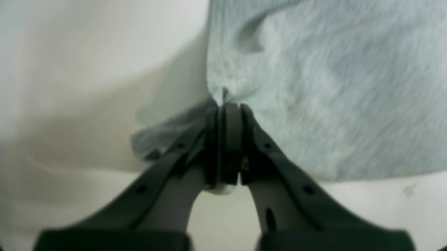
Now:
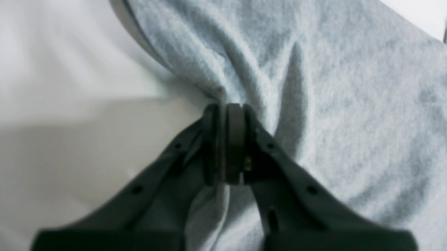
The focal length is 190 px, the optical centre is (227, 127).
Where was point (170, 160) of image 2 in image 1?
on the gripper
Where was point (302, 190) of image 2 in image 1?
on the gripper
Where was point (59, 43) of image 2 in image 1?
out of view
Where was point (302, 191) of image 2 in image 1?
on the gripper
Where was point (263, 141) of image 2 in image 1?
on the gripper
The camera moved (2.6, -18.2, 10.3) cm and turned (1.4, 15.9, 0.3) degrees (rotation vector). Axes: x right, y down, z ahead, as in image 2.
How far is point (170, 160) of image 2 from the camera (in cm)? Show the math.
In image 1: it moves with the camera, so can't triangulate
Estimated depth ≈ 7.6 cm
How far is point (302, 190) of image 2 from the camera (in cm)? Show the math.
In image 1: it moves with the camera, so can't triangulate
Estimated depth ≈ 6.2 cm
